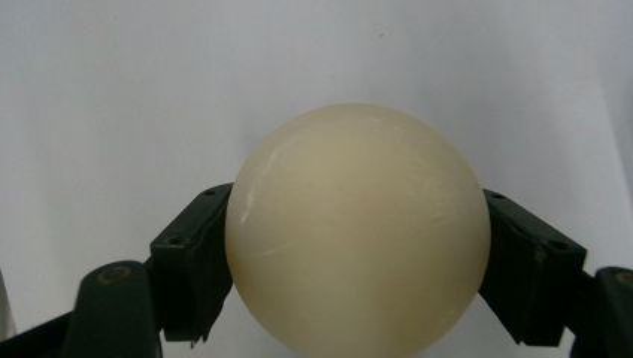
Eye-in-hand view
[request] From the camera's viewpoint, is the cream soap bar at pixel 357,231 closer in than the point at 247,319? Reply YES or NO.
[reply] YES
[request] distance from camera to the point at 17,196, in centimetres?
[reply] 13.2 cm
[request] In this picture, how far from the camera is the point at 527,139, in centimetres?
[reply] 13.0 cm
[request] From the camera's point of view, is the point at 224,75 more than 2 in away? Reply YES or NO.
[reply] YES
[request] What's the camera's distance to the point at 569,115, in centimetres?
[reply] 13.0 cm
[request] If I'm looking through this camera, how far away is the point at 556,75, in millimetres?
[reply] 131 mm
